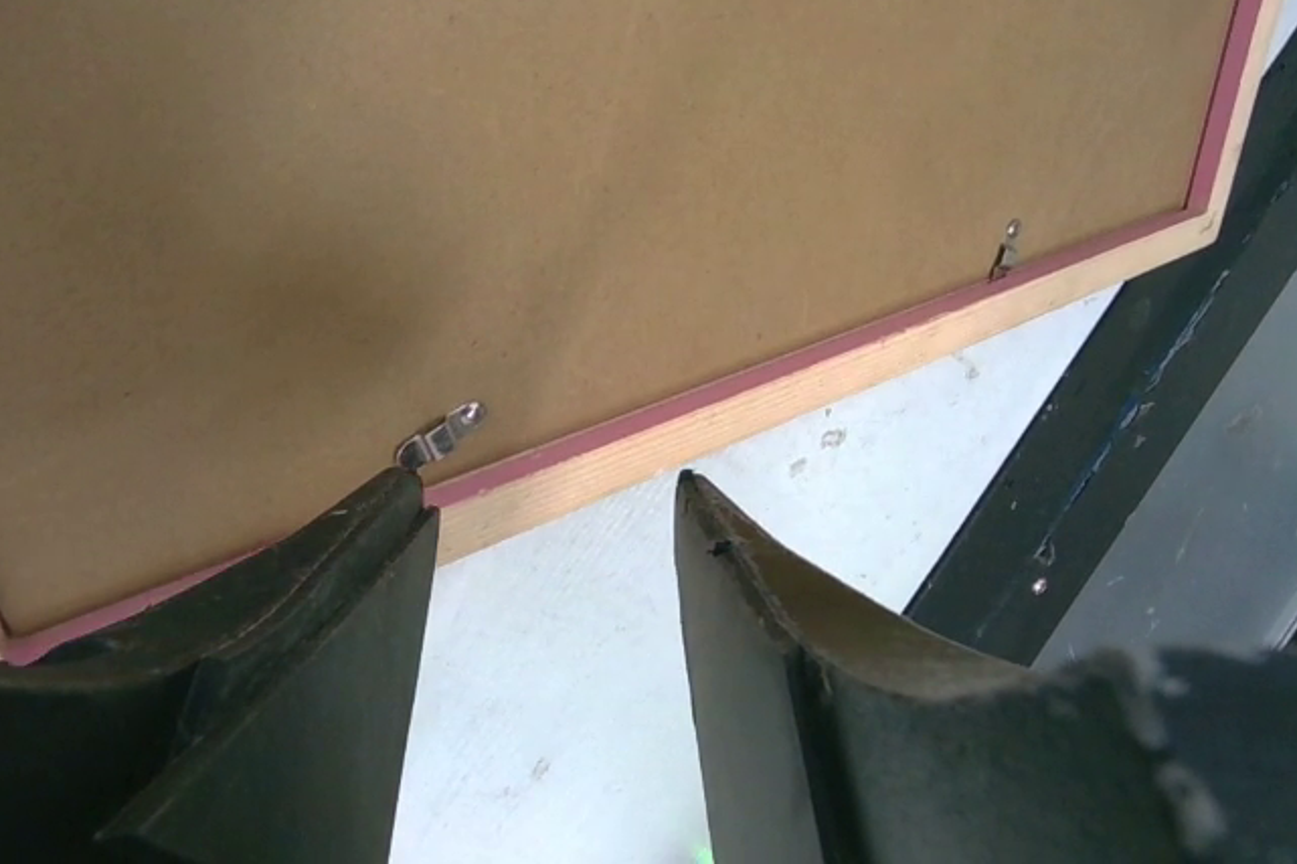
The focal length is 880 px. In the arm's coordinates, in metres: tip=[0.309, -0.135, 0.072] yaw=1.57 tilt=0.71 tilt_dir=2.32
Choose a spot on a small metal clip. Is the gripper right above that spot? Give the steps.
Small metal clip: pixel (429, 444)
Going straight down, the gripper lands at: (425, 378)
Error right in the image ≈ 0.000 m
Error up in the image ≈ -0.016 m
Image right, in the arm's axes = (cos(yaw), sin(yaw)) = (cos(1.57), sin(1.57)) = (0.001, 1.000)
Image up, in the arm's axes = (-sin(yaw), cos(yaw)) = (-1.000, 0.001)
Move = error right × image right + error up × image up = 0.000 × (0.001, 1.000) + (-0.016) × (-1.000, 0.001) = (0.016, 0.000) m
Goal = tip + move = (0.309, -0.135) + (0.016, 0.000) = (0.325, -0.135) m
Distance to move = √(0.016² + 0.000²) = 0.016 m
Lined up (within 0.02 m)? 0.016 < 0.02, so yes
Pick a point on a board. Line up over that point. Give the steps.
Board: pixel (270, 170)
Going straight down, the gripper lands at: (425, 378)
Error right in the image ≈ -0.027 m
Error up in the image ≈ 0.048 m
Image right, in the arm's axes = (cos(yaw), sin(yaw)) = (cos(1.57), sin(1.57)) = (0.001, 1.000)
Image up, in the arm's axes = (-sin(yaw), cos(yaw)) = (-1.000, 0.001)
Move = error right × image right + error up × image up = -0.027 × (0.001, 1.000) + 0.048 × (-1.000, 0.001) = (-0.048, -0.027) m
Goal = tip + move = (0.309, -0.135) + (-0.048, -0.027) = (0.261, -0.162) m
Distance to move = √((-0.048)² + (-0.027)²) = 0.055 m
Lined up to begin with (within 0.02 m)? 0.055 ≥ 0.02, so no
